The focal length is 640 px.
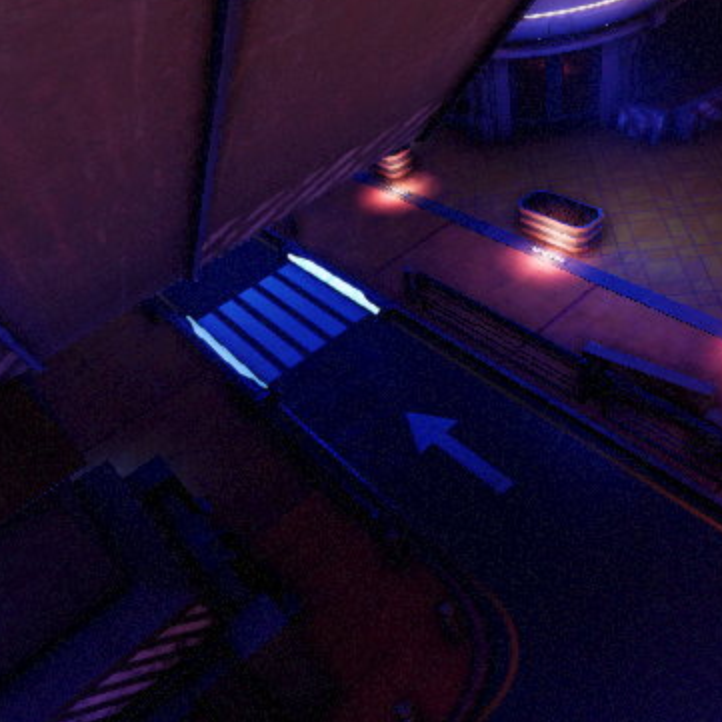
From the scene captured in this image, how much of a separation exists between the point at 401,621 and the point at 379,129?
27.0 feet

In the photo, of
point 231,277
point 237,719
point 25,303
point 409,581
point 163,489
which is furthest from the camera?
point 231,277

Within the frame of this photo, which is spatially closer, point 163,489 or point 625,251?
point 163,489

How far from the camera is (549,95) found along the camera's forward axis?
2024cm

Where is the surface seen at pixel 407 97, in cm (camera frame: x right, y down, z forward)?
(37, -212, 509)

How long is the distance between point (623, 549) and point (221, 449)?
8.39 metres

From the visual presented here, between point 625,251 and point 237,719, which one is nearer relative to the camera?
point 237,719

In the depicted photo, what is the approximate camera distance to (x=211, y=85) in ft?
9.60

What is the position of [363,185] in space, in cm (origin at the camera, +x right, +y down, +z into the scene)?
(8, -588, 2127)

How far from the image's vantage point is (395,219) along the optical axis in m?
19.4

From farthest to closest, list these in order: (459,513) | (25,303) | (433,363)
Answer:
(433,363) → (459,513) → (25,303)

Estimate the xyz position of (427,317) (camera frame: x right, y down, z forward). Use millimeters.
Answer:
(1656, -1111, 15902)

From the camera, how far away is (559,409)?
42.9ft

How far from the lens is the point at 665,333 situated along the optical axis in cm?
1386

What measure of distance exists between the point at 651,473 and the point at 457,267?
24.8ft

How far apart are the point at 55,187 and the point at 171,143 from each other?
2.03 ft

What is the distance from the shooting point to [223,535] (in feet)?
31.5

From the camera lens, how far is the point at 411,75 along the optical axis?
467 centimetres

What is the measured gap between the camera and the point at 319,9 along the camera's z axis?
9.74ft

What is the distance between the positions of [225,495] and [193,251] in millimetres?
9215

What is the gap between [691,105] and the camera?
18758 mm

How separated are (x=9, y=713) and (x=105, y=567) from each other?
5.79 feet

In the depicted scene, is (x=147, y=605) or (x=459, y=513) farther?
(x=459, y=513)
